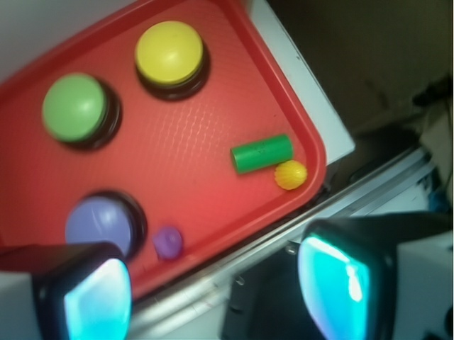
Operator: A scan reads the image's pixels row by row starting from the top. Which does it reach first, the cylinder at x=257, y=155 or the purple-blue button at x=100, y=219?
Robot: the cylinder
Operator: If I tell someone standing where the camera is to look right of the cylinder at x=257, y=155 to find the purple-blue button at x=100, y=219, is that correct advice?
Robot: no
Operator: If a reach ended at the purple-blue button at x=100, y=219 instead of the cylinder at x=257, y=155, which way must the arm go to fix it, right or left?
Robot: right
Operator: Turn the image a quarter turn counterclockwise. Which of the cylinder at x=257, y=155 or the green button at x=74, y=100 would then be further right?
Robot: the cylinder
